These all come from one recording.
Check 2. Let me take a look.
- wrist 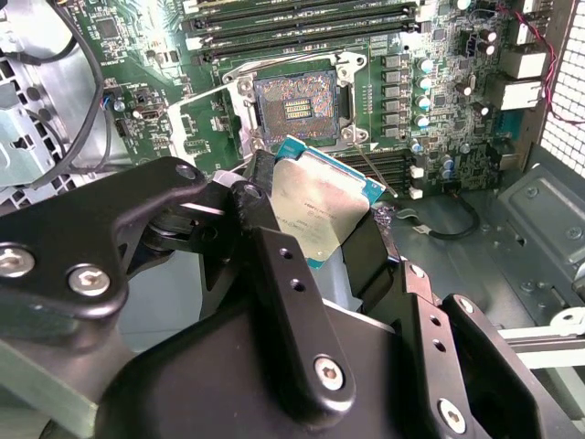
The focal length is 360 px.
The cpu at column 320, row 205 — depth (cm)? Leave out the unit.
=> 14.5
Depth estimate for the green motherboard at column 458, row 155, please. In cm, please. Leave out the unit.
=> 29.3
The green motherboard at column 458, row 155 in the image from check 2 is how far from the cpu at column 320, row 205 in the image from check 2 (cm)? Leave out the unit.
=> 19.9
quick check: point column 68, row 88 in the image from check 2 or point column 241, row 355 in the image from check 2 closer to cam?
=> point column 241, row 355 in the image from check 2
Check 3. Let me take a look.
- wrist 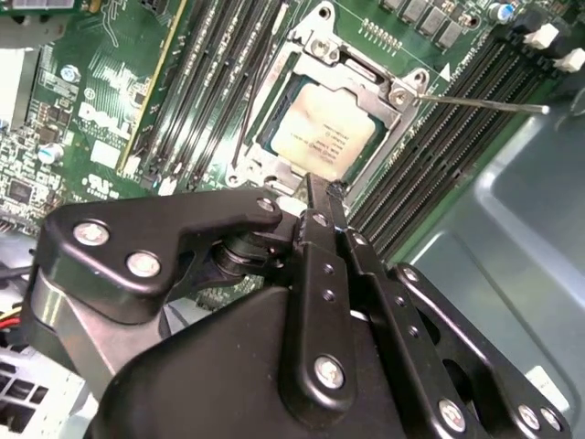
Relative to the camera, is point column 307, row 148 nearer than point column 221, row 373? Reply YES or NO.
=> NO
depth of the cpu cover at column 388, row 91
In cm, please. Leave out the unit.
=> 17.8
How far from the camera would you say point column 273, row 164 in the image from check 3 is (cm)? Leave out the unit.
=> 19.2
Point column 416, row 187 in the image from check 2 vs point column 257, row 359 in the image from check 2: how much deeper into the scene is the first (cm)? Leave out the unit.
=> 22.6
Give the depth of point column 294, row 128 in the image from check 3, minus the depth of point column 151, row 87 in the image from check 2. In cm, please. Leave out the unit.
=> -8.4
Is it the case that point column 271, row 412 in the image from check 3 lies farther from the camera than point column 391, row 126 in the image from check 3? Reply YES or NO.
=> NO
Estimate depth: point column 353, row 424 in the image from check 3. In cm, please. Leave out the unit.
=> 6.3
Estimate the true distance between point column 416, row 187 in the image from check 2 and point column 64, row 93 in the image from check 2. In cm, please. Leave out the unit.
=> 28.9
